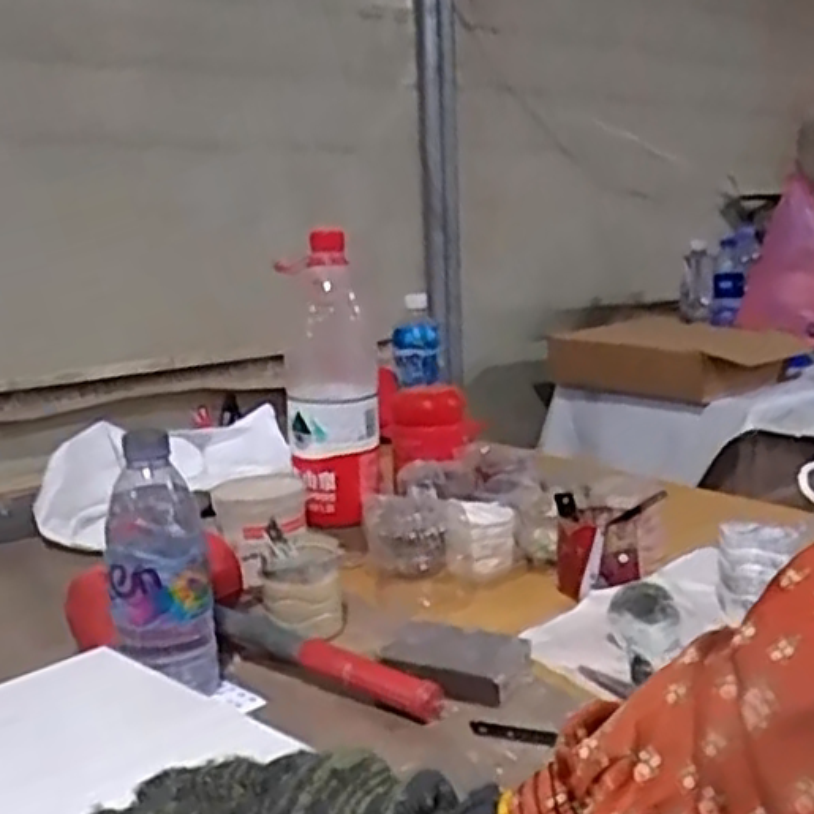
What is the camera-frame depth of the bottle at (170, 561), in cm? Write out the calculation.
Opposite edges: (141, 429), (172, 679)
Real span across the line of sight ≈ 17.8 cm
Span in the image = √((172 − 141)² + (679 − 429)²) = 252 px
Focal length ≈ 980 px
Distance from the camera = focal length × real span / span in the image = 980 × 17.8 / 252 = 69.2 cm
